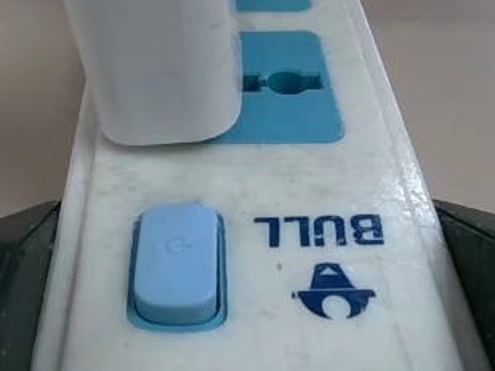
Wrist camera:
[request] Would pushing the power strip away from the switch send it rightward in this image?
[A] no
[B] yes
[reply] [B]
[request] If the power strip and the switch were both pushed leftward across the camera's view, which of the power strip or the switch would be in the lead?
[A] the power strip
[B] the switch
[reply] [B]
